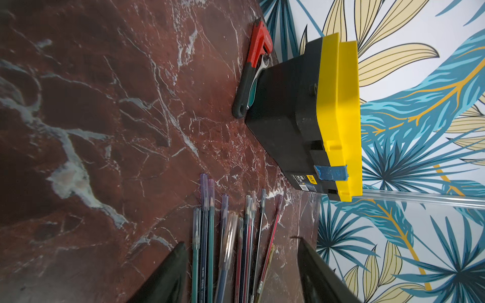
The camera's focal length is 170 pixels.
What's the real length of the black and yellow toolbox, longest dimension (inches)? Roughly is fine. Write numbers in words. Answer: thirteen inches
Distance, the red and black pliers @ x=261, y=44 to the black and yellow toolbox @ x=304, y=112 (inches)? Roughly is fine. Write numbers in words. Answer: eight inches
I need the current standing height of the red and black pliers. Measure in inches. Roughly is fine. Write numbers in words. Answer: one inch
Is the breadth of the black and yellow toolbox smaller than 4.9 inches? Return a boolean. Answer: false
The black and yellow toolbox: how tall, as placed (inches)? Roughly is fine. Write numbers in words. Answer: seven inches
